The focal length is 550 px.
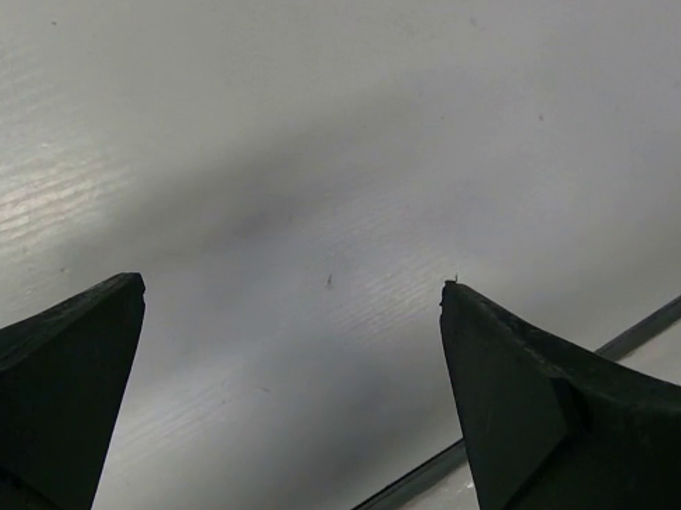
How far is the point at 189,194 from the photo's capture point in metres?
0.233

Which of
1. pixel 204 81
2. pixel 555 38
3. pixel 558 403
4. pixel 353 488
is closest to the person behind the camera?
pixel 558 403

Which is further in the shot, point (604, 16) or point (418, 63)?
point (604, 16)

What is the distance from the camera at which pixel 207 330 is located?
0.792 ft

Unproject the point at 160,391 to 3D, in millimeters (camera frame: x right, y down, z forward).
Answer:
(-78, 59, 236)

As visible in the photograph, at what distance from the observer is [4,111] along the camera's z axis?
20.5cm

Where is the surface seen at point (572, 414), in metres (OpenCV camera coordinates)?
(0.031, 0.021, 0.075)

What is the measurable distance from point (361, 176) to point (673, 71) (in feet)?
0.690

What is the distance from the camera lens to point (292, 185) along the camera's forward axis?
0.250 m

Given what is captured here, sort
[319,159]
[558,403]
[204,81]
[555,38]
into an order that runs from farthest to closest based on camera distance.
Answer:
[555,38] → [319,159] → [204,81] → [558,403]

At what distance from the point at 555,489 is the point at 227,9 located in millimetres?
222

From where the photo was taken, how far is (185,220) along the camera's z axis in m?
0.234

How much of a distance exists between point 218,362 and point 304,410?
0.048 m

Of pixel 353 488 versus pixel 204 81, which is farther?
pixel 353 488

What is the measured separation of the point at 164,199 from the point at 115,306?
0.110 meters

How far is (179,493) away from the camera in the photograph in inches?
9.58

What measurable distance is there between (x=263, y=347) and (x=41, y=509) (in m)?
0.156

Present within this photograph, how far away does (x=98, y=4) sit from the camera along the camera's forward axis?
21.3cm

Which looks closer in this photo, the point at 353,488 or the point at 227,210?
the point at 227,210

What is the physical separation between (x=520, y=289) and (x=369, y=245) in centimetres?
9.2

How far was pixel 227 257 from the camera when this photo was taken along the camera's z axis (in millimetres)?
242

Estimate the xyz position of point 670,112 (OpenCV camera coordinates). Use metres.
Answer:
(0.195, -0.085, 0.329)

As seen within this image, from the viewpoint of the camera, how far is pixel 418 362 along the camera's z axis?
0.282 m
